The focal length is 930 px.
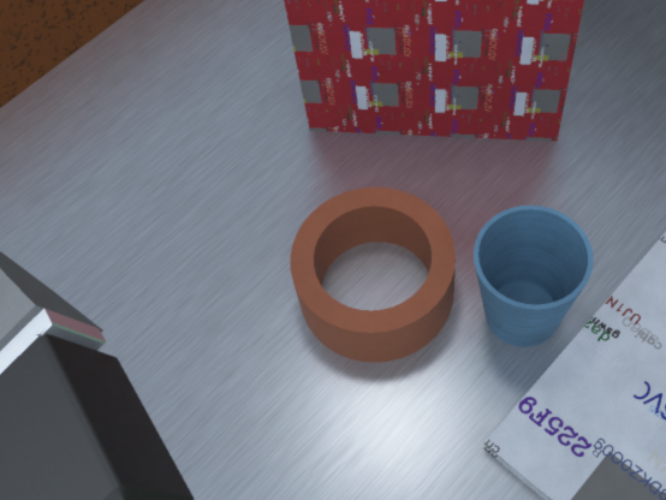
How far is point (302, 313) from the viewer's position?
63.1 cm

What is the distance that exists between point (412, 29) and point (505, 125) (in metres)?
0.119

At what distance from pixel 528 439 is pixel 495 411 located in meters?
0.030

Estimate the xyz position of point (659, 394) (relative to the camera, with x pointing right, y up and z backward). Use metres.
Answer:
(0.203, -0.090, -0.572)

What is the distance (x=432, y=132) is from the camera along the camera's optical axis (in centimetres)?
69.2

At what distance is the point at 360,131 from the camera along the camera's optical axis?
702 millimetres

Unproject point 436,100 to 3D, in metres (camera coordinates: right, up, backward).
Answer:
(0.074, 0.106, -0.657)

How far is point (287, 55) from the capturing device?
748 mm

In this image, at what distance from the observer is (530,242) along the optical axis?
0.591 meters

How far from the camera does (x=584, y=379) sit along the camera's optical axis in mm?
582

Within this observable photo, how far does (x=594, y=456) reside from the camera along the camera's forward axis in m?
0.558

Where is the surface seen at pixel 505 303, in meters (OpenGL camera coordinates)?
(0.100, -0.031, -0.539)

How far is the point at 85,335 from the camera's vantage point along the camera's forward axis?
0.246 m

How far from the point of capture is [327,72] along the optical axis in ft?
2.117
